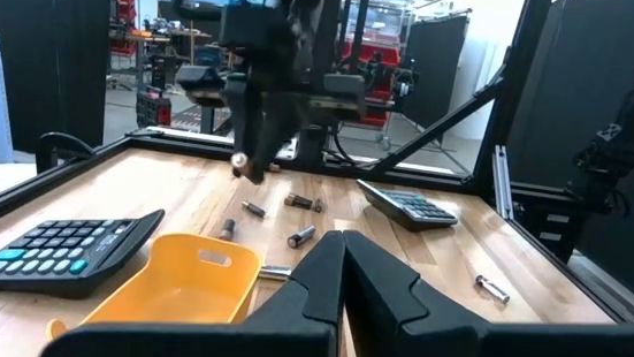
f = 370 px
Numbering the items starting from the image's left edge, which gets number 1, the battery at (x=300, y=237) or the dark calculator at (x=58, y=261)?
the dark calculator
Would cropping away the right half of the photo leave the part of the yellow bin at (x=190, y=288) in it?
yes
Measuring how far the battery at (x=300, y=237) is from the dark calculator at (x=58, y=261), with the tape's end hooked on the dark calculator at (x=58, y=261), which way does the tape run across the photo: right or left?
right
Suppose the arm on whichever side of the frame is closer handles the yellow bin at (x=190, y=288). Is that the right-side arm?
no
